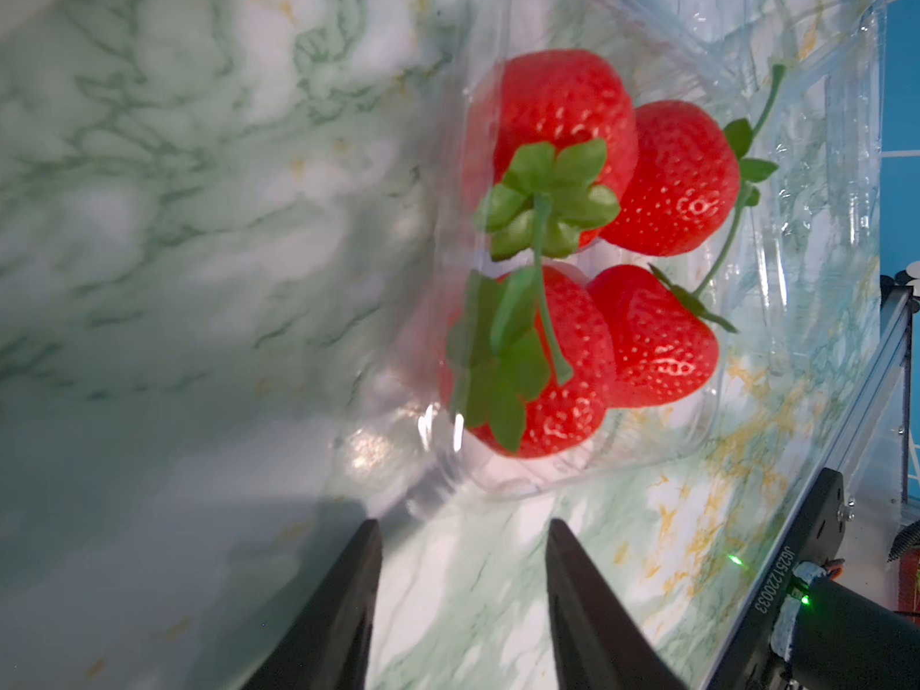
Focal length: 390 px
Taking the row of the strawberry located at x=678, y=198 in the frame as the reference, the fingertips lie below it.
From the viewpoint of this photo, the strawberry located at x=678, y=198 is 9.3 centimetres away.
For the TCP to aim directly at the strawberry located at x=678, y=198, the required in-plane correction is 5.4 centimetres right and 7.0 centimetres up.
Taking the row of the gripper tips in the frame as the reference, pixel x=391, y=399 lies above it.
